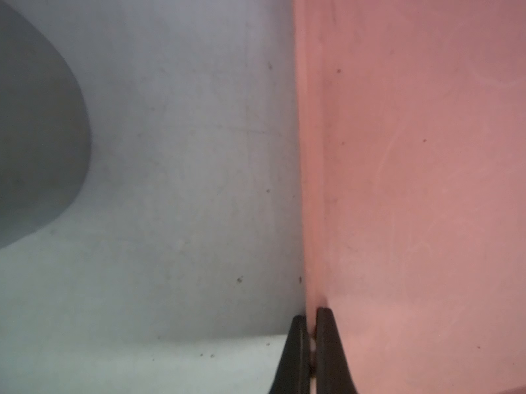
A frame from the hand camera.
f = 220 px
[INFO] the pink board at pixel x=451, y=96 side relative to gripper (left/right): Right.
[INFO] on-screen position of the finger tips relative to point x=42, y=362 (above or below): Above.
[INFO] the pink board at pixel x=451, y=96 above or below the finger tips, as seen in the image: Above.
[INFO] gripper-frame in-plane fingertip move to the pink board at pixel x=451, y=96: Right 5.4 centimeters, up 8.2 centimeters.
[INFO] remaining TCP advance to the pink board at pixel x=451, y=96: 2.0 centimeters.
